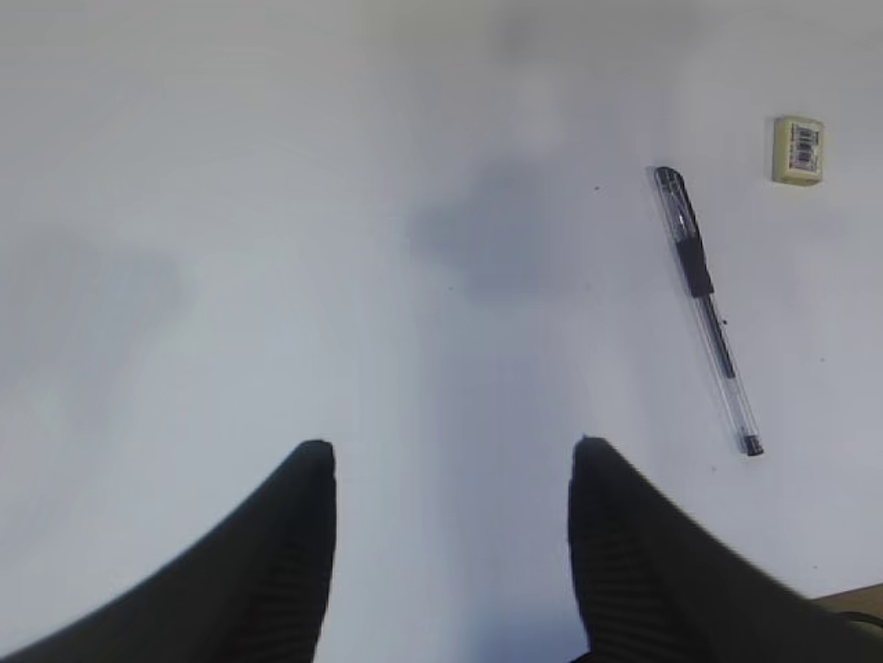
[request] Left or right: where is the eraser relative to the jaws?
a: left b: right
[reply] b: right
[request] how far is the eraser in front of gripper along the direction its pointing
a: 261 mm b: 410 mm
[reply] a: 261 mm
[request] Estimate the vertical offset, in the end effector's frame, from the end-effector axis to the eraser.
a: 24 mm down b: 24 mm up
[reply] b: 24 mm up
